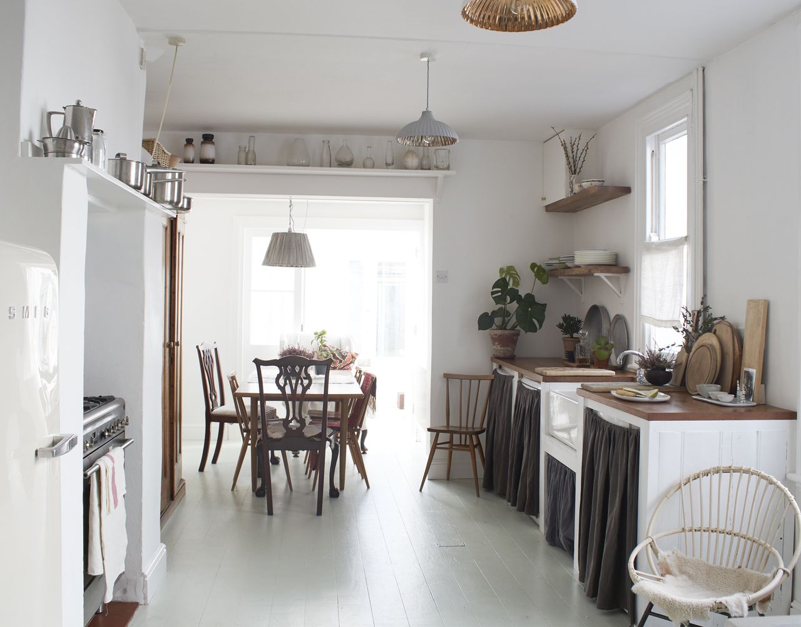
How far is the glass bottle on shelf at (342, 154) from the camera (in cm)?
493.0
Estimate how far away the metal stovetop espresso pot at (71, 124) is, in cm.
210.2
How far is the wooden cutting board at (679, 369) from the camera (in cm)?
346.3
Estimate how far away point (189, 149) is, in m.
4.859
